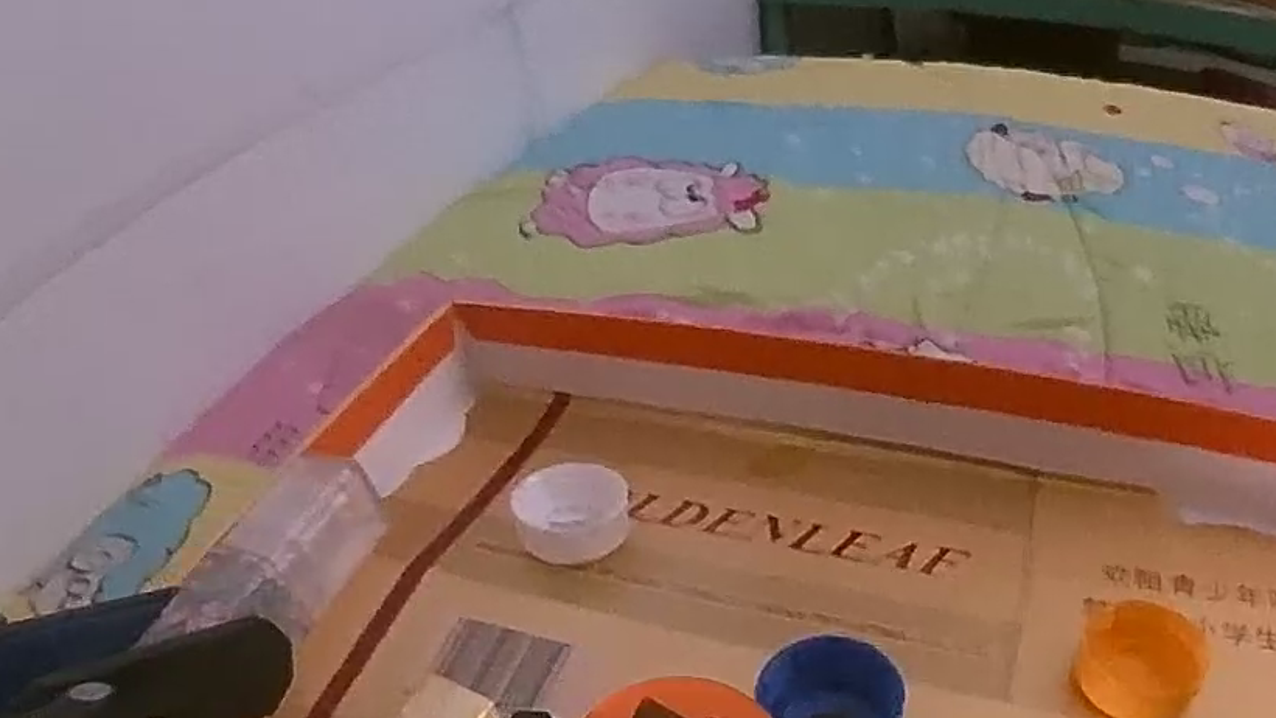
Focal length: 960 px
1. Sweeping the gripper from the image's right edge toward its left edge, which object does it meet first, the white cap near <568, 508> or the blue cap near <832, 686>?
The blue cap.
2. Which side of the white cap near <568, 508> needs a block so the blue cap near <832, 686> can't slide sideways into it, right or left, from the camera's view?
Right.
